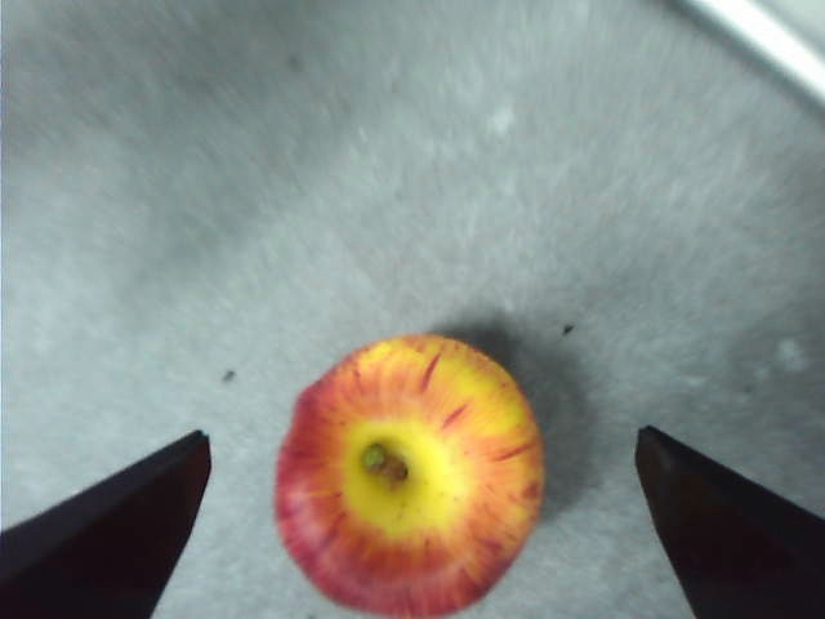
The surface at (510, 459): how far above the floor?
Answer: Roughly 0.059 m
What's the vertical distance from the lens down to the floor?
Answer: Roughly 0.200 m
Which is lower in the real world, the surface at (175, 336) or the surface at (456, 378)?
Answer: The surface at (175, 336)
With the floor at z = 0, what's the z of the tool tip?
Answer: Roughly 0.075 m
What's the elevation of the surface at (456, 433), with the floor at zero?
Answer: Roughly 0.063 m
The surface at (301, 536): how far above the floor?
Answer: Roughly 0.061 m
